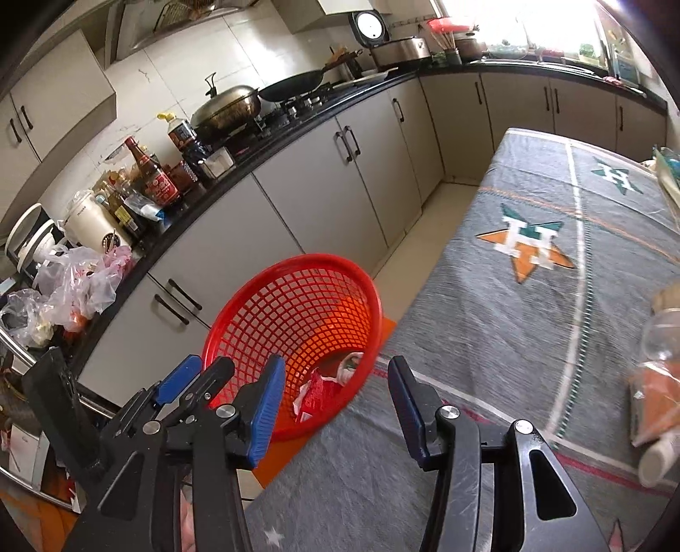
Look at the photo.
### How far away does the spot at 420,212 sit from the point where this was shot? Round it.
138 cm

### The spot at 383,495 and the spot at 372,319: which of them is farther from the lens?
The spot at 372,319

### Which sits closer to the camera, the spot at 406,265 or the spot at 537,206, in this frame?
The spot at 537,206

